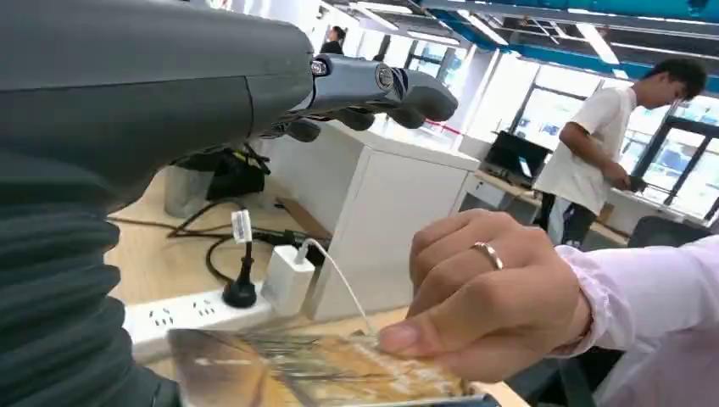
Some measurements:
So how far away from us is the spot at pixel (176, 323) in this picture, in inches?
It's 13.1 in away.

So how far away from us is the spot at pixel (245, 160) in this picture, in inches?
It's 29.1 in away.

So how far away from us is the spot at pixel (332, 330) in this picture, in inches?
It's 17.3 in away.

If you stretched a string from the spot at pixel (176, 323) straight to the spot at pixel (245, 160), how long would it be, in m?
Estimated: 0.454 m.

